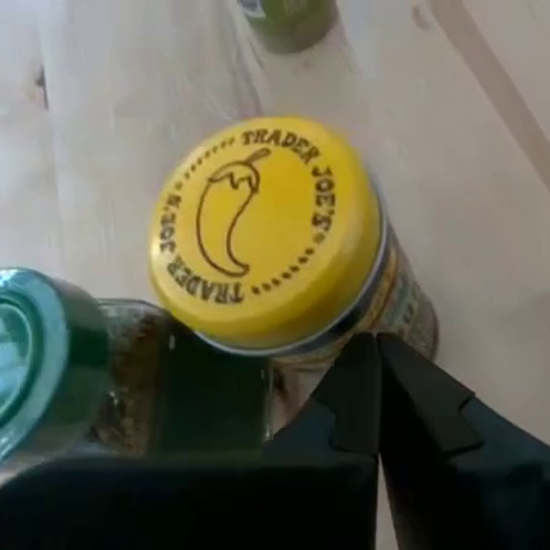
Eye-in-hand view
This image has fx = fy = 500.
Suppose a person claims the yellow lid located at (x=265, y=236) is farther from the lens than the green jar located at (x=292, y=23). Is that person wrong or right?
wrong
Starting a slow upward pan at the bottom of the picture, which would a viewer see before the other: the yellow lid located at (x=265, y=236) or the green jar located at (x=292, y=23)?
the yellow lid
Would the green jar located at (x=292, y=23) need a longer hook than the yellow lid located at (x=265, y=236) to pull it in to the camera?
yes
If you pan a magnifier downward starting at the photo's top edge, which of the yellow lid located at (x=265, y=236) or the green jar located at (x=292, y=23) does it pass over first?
the green jar
